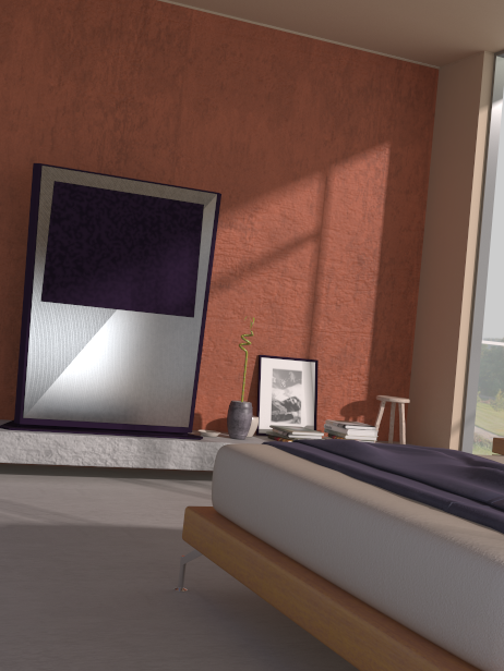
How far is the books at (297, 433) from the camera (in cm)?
649.7
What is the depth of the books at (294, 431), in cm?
650.3
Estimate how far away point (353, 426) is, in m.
6.639
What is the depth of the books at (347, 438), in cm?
662.1
